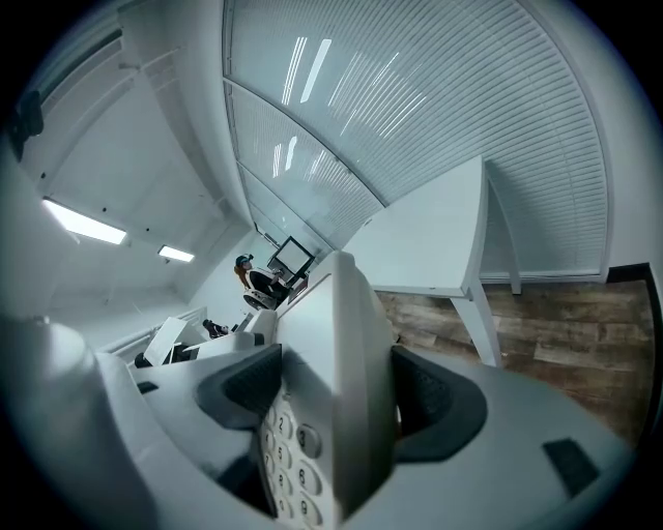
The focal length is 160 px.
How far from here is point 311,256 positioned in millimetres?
2239

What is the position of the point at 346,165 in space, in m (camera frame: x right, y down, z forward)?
(0.082, -0.618, 0.857)

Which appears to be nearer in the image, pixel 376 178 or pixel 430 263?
pixel 430 263

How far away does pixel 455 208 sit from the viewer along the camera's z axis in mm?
336

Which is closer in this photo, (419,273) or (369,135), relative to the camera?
(419,273)

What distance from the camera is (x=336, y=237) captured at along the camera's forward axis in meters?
1.689

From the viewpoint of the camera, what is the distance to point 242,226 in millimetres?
4422

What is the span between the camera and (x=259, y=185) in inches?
73.11

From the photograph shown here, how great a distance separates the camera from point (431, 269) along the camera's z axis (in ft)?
0.900

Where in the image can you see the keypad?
(285, 457)

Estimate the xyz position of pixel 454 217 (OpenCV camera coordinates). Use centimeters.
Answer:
(29.5, -11.8, 31.7)

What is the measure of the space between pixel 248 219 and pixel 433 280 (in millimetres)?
4743

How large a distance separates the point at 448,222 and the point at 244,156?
2.108 metres

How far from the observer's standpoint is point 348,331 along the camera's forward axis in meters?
0.074

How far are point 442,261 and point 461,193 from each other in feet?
0.905

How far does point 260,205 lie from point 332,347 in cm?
290.9

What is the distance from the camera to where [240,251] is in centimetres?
438.3

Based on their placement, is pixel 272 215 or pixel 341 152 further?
pixel 272 215
